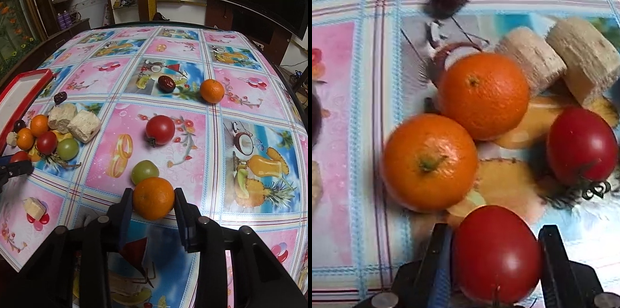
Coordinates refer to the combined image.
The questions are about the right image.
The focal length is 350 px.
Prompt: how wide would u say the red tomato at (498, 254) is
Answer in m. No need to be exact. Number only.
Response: 0.03

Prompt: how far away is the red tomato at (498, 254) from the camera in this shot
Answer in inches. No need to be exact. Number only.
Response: 4

